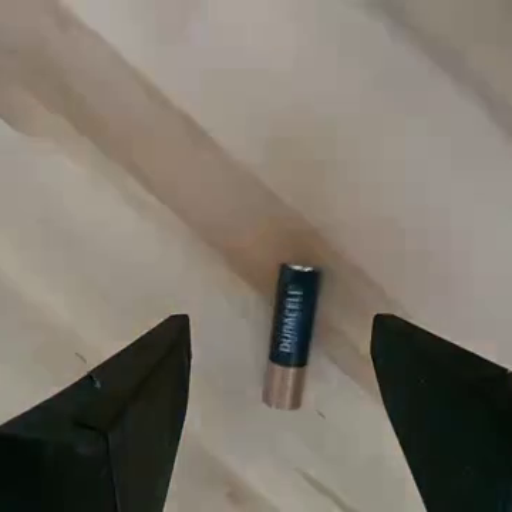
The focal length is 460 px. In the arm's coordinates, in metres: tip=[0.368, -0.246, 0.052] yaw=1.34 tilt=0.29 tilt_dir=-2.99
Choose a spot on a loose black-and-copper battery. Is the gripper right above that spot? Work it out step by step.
Loose black-and-copper battery: pixel (289, 337)
Spot straight below the gripper: (290, 298)
Error right in the picture ≈ 0.000 m
Error up in the picture ≈ -0.013 m
Picture right, in the arm's axes = (cos(yaw), sin(yaw)) = (cos(1.34), sin(1.34)) = (0.229, 0.973)
Picture up, in the arm's axes = (-sin(yaw), cos(yaw)) = (-0.973, 0.229)
Move = error right * picture right + error up * picture up = 0.000 * (0.229, 0.973) + (-0.013) * (-0.973, 0.229) = (0.013, -0.003) m
New position = tip + move = (0.368, -0.246) + (0.013, -0.003) = (0.381, -0.249) m
Length of the move = sqrt(0.013^2 + (-0.003)^2) = 0.013 m
Lined up (within 0.02 m)? 0.013 < 0.02, so yes
